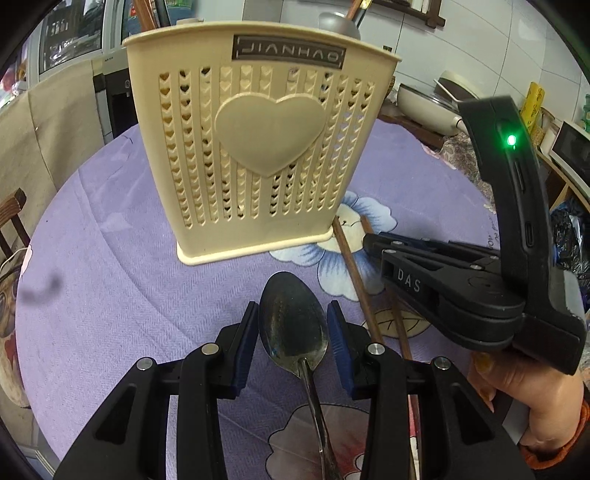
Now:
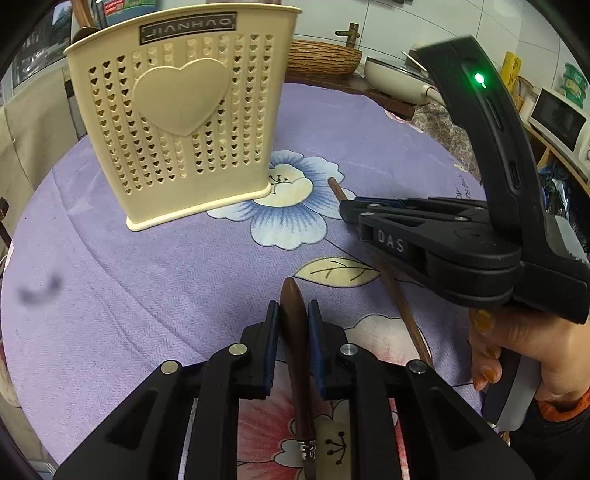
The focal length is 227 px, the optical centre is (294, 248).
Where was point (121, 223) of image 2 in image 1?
[170, 252]
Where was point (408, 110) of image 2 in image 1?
[437, 140]
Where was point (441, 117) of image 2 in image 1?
[468, 150]
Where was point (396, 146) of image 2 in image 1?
[437, 187]
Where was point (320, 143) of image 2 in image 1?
[371, 181]
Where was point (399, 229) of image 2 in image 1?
moved
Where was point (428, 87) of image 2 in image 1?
[458, 119]
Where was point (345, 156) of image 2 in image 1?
[395, 199]
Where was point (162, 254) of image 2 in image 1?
[224, 296]
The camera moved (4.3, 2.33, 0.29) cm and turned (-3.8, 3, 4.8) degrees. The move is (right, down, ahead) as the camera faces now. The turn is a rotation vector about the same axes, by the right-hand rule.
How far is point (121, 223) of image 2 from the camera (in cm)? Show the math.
Same point in image 1: (170, 252)
Lens distortion: too large to triangulate
Depth by eye ≈ 15.5 cm
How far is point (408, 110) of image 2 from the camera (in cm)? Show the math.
Same point in image 1: (437, 140)
Lens distortion: too large to triangulate
Depth by eye ≈ 60.8 cm
